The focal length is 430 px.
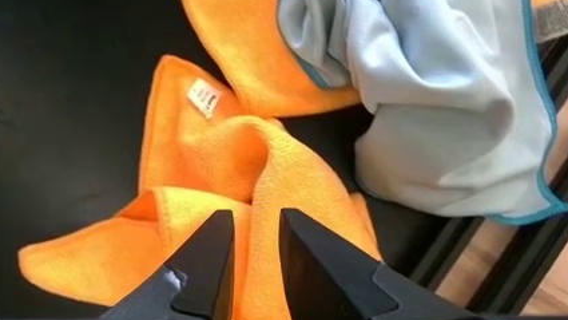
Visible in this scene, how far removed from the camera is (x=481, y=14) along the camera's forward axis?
0.269 metres

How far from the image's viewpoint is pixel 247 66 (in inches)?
11.41

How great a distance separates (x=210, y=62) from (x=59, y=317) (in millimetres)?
200

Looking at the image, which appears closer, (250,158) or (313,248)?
(313,248)

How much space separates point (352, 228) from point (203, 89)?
0.130 meters

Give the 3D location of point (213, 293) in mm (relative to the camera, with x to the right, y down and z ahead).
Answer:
(-11, 20, 63)

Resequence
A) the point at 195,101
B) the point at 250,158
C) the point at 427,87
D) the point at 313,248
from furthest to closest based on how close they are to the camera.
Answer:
the point at 195,101 → the point at 250,158 → the point at 427,87 → the point at 313,248

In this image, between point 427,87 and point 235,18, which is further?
point 235,18

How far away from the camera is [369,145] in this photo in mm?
276

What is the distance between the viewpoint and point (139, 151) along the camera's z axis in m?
0.283

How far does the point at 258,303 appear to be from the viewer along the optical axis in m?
0.244

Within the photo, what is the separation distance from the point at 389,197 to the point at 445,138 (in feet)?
0.207

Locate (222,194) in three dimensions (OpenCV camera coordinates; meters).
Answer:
(-0.037, 0.020, 0.254)

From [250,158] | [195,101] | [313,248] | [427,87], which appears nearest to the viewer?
[313,248]

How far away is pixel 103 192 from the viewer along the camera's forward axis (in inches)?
10.91

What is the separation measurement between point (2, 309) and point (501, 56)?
0.361 meters

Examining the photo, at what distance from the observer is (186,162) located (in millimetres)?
265

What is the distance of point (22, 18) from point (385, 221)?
286 millimetres

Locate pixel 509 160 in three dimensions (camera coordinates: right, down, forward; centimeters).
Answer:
(14.1, 0.0, 29.4)

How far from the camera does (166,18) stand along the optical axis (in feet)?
0.960

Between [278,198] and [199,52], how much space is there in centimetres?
12.2

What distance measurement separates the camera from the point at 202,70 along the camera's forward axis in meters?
0.291

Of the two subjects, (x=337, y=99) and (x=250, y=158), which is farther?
(x=337, y=99)
